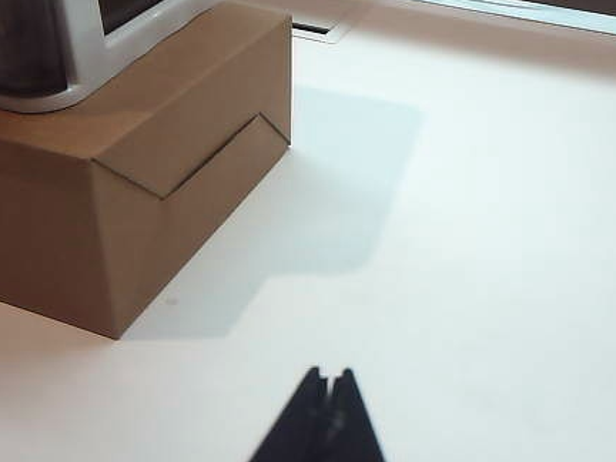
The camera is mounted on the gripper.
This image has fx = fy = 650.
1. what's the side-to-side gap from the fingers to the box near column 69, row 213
left by 118 millimetres
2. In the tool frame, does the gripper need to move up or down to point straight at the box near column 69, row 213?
down
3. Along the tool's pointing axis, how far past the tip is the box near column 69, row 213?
134 millimetres
